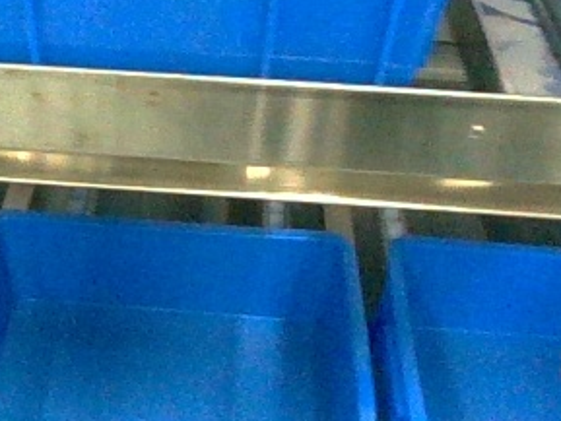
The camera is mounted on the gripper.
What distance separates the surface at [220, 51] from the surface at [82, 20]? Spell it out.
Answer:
eight centimetres
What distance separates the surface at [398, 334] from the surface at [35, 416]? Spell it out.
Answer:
forty centimetres
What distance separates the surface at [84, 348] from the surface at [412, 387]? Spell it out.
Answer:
thirty-six centimetres
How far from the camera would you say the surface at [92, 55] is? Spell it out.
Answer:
forty-four centimetres
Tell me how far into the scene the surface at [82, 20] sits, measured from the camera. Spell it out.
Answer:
forty-two centimetres
